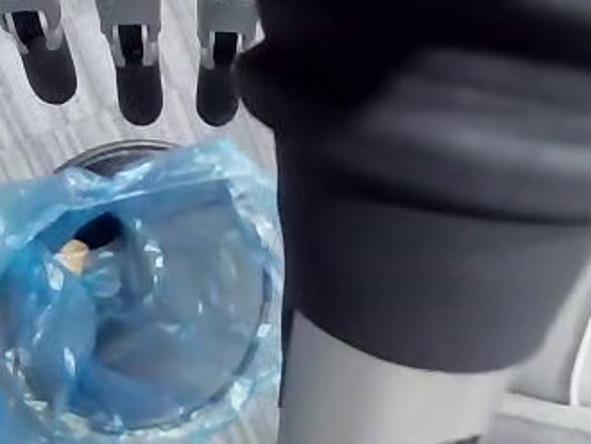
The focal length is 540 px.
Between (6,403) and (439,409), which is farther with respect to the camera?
(6,403)

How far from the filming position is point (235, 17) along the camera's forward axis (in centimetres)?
12.8

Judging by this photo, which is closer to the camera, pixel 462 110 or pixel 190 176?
pixel 462 110

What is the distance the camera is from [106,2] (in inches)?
5.30

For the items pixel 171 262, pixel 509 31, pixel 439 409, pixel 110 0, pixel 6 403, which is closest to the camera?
pixel 509 31

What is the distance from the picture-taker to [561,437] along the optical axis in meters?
0.595

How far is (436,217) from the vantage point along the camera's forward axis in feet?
0.206

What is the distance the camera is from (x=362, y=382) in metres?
0.077

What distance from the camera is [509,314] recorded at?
0.230ft

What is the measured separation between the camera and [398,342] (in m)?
0.072

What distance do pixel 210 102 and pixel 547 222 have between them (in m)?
0.107

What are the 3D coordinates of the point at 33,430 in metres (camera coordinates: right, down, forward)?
(-0.167, 0.132, 0.335)

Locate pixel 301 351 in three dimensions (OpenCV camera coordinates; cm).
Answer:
(0.1, 1.9, 8.1)

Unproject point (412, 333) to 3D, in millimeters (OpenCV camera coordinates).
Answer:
(15, 14, 71)

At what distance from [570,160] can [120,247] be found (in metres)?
0.558

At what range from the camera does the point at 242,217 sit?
42.3cm

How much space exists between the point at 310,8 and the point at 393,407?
5.4 centimetres

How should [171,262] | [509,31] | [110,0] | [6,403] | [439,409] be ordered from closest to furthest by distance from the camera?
[509,31], [439,409], [110,0], [6,403], [171,262]

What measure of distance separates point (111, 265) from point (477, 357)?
547 millimetres

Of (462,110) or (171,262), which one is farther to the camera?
(171,262)

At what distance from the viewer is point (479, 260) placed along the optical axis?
6.5 centimetres

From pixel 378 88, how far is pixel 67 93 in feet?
0.467
